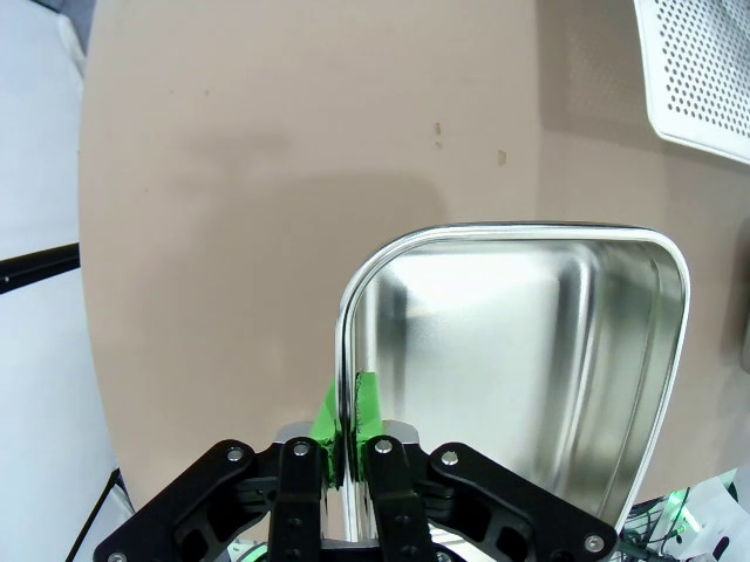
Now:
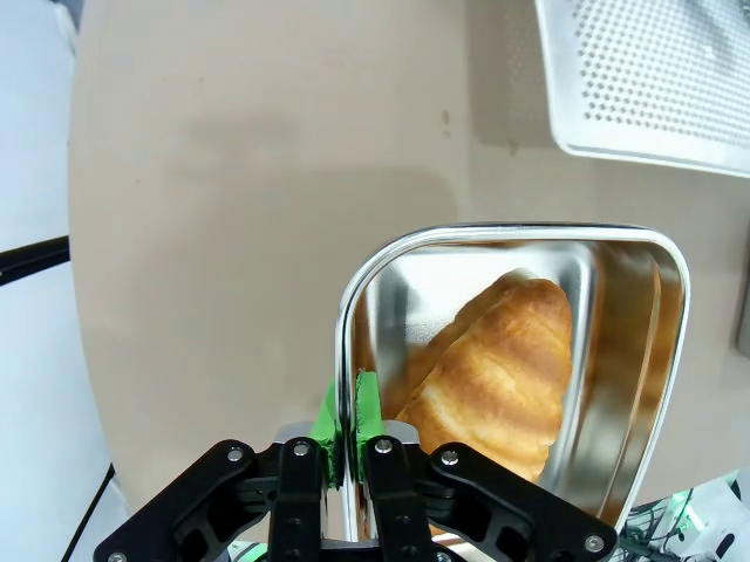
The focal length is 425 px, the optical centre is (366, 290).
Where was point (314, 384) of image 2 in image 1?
[313, 387]
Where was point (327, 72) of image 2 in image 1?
[324, 86]
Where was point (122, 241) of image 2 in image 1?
[128, 249]
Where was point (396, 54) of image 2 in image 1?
[390, 69]
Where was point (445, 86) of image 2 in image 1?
[437, 99]
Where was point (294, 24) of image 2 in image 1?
[292, 40]
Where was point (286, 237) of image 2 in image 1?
[286, 245]
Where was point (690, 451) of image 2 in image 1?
[685, 452]
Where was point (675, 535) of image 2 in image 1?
[672, 538]
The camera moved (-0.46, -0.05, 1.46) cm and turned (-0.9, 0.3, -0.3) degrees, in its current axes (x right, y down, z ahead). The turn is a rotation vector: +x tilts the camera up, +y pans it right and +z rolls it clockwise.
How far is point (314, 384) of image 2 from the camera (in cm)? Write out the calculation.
Same point in image 1: (313, 387)
Lens distortion: small
Corrected for the turn = (313, 387) rotated by (0.9, -0.3, 0.3) degrees = (310, 380)
Parallax in x = 310 - 314 = -4 px, too small to triangulate
Depth by eye ~ 35.6 cm
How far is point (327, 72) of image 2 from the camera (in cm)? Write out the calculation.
Same point in image 1: (324, 86)
Lens distortion: too large to triangulate
Depth by eye ~ 29.6 cm
